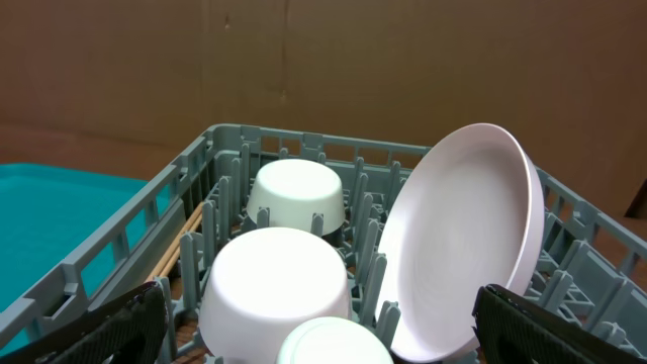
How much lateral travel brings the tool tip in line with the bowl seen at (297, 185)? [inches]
1.0 in to the left
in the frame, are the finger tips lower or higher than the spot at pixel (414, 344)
higher
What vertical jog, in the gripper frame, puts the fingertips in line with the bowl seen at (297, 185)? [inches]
3.2 in down
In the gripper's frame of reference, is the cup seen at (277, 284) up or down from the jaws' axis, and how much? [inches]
3.4 in down
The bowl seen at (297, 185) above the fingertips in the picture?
yes
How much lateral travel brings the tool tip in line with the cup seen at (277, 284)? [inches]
1.2 in to the left
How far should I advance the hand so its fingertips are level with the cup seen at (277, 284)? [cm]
10.1 cm
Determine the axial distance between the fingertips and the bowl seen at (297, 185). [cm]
25.1 cm
